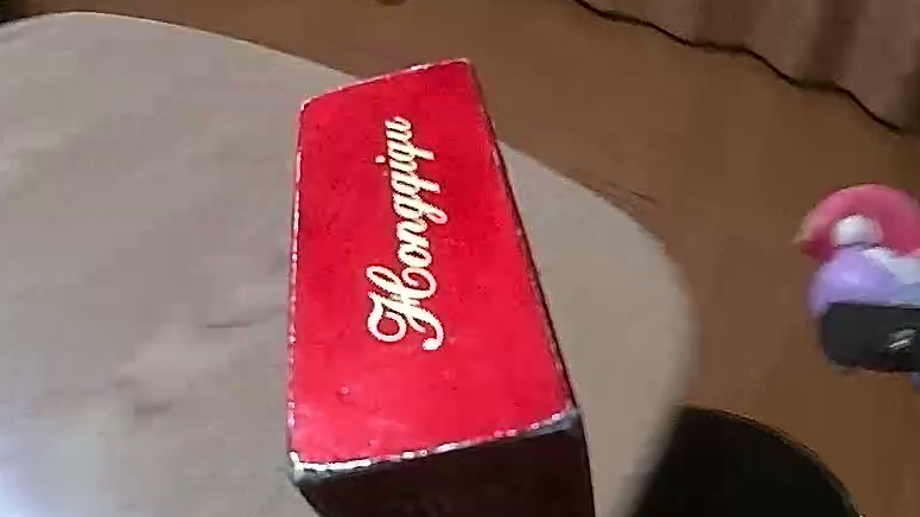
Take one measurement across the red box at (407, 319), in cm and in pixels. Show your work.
Real size ≈ 2.5 cm
Endpoints: (289, 337), (543, 299)
Apparent size = sqrt((543 - 289)^2 + (337 - 299)^2) = 257 px
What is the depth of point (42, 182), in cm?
29.5
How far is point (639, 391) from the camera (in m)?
0.239
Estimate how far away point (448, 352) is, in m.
0.067
